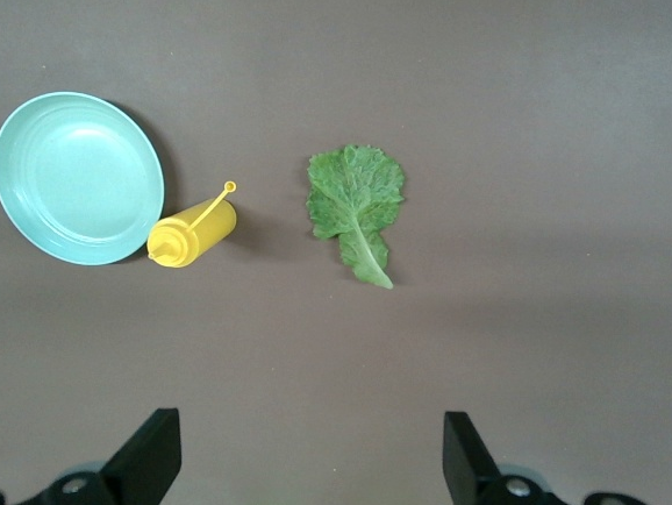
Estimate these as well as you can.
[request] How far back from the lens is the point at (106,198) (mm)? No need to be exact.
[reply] 546mm
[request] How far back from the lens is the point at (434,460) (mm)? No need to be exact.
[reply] 621mm
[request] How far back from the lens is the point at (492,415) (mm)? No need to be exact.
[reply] 600mm
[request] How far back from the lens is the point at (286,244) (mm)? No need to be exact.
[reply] 555mm
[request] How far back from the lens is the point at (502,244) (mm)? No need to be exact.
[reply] 541mm
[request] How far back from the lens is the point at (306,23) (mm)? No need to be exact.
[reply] 491mm
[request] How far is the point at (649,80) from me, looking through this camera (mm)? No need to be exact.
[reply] 488mm
